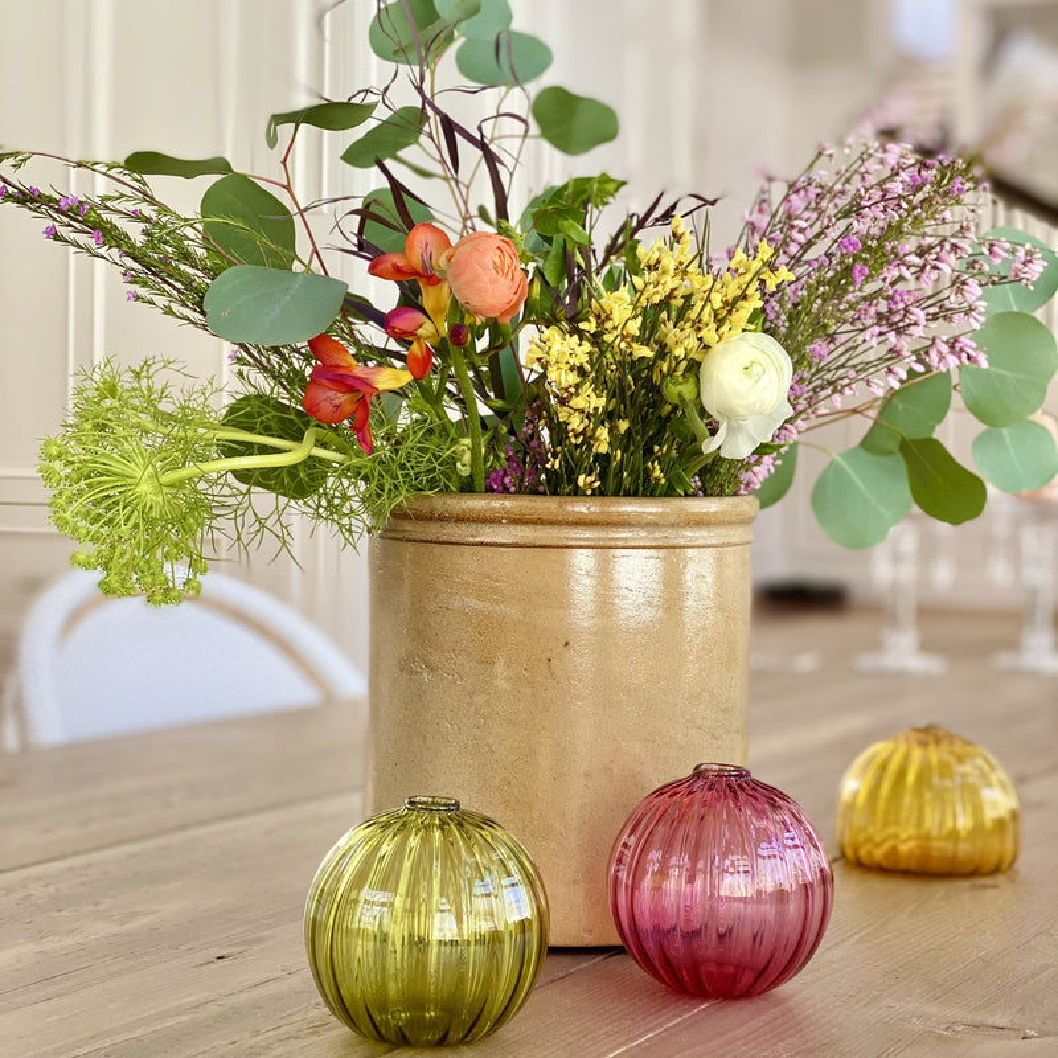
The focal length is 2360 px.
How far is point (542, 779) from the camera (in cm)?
115.1
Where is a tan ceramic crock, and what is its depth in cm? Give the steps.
Pixel: (558, 668)
Opposite edges: (376, 811), (693, 501)
Apparent span = sqrt((693 - 376)**2 + (811 - 501)**2) = 443 px
True span ~ 21.6 cm
Distance from the camera = focal length * true span / apparent span = 2360 * 21.6 / 443 = 115.1 cm
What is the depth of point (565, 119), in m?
1.293
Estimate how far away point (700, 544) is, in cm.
116.3
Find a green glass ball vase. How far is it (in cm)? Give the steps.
Pixel: (426, 925)
Opposite edges: (370, 1038), (479, 816)
Apparent span = sqrt((479 - 370)**2 + (1038 - 816)**2) = 247 px
True span ~ 10.6 cm
Distance from the camera = focal length * true span / apparent span = 2360 * 10.6 / 247 = 101.3 cm
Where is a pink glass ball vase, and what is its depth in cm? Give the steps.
Pixel: (721, 884)
Opposite edges: (681, 780), (761, 992)
Apparent span = sqrt((761 - 681)**2 + (992 - 780)**2) = 227 px
True span ~ 10.3 cm
Distance from the camera = focal length * true span / apparent span = 2360 * 10.3 / 227 = 107.1 cm
